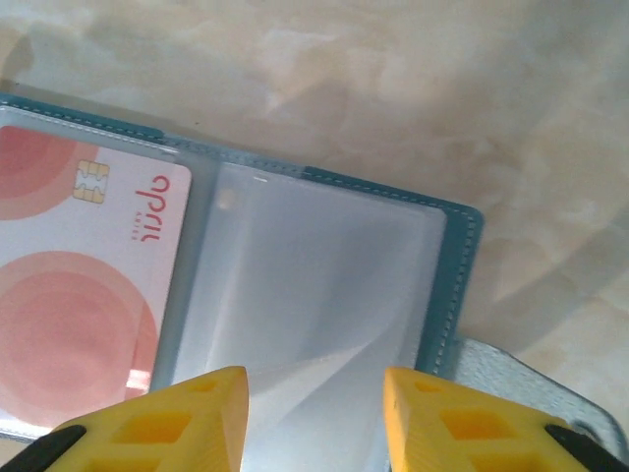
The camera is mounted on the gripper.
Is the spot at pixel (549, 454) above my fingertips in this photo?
No.
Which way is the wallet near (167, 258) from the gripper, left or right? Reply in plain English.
Left, that's it.
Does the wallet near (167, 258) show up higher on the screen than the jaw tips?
Yes.
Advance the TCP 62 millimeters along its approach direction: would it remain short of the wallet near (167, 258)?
No.
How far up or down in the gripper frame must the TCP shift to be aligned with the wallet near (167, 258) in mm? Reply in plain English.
I'd say 19 millimeters up.
